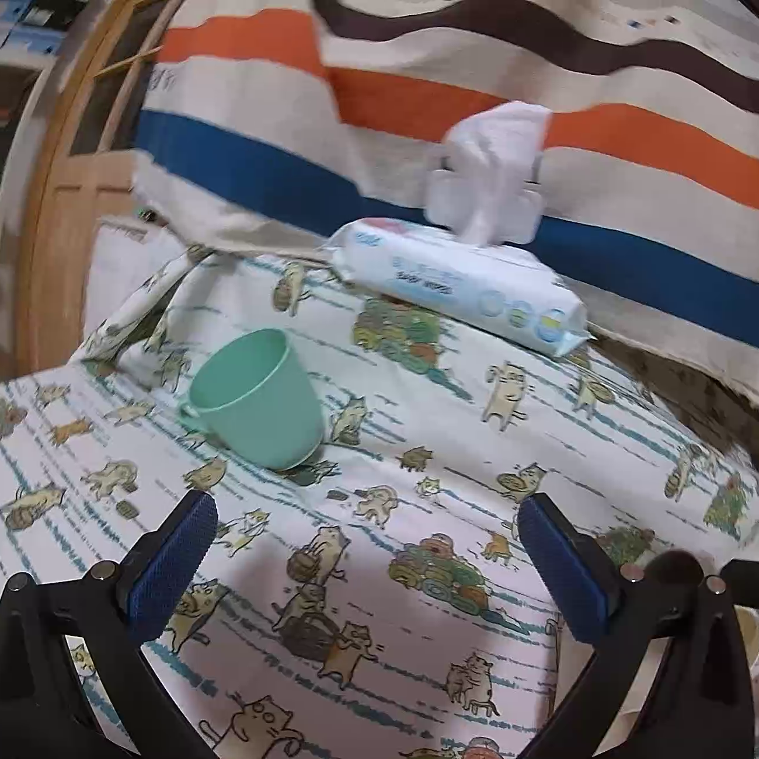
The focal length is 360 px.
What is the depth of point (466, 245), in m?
0.268
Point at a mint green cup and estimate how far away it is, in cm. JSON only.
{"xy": [251, 396], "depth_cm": 22.8}
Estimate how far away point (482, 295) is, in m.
0.247
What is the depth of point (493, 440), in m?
0.271
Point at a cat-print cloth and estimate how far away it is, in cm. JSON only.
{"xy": [365, 607], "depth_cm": 18.2}
